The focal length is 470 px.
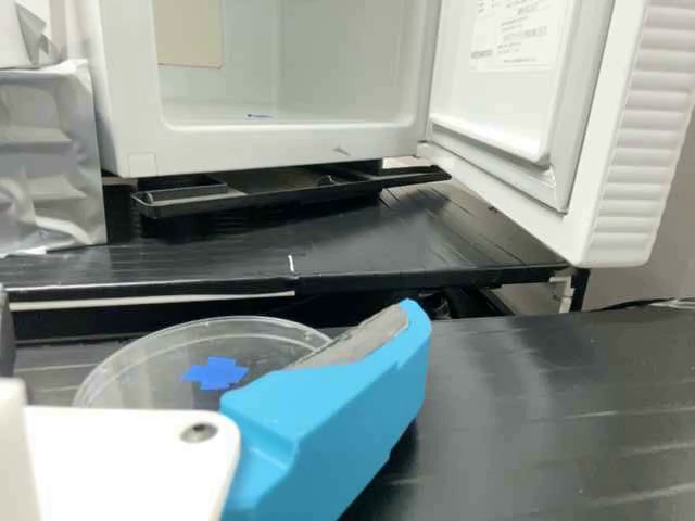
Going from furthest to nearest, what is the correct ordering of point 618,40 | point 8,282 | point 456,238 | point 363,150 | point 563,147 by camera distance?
point 363,150
point 456,238
point 8,282
point 563,147
point 618,40

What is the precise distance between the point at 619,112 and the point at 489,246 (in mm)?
159

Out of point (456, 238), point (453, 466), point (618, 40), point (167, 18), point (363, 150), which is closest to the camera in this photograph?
point (453, 466)

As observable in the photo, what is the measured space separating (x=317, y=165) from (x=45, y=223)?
0.238 meters

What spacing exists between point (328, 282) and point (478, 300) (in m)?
0.101

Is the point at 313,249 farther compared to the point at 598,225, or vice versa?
the point at 313,249

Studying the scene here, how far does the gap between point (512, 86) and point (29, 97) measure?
292mm

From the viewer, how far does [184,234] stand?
35.4 centimetres

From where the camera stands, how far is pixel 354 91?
56.8cm

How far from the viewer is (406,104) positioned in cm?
51.0

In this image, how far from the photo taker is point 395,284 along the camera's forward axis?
30.0 centimetres

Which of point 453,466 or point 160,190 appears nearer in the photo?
point 453,466

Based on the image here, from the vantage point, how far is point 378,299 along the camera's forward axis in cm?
30.6

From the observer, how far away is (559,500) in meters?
0.136

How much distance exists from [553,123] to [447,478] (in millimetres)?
171

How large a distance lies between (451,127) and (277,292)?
216 millimetres

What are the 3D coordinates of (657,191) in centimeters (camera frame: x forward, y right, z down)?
(21.0, 13.4, -3.0)

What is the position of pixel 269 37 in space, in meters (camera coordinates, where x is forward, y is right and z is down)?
(0.653, -0.112, -0.306)

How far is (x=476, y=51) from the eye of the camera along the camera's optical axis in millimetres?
363

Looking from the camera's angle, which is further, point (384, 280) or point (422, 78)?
point (422, 78)

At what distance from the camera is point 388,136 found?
49.4 cm

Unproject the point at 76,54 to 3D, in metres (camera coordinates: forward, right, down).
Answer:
(0.359, -0.206, -0.154)

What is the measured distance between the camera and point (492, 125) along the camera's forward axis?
32.5cm
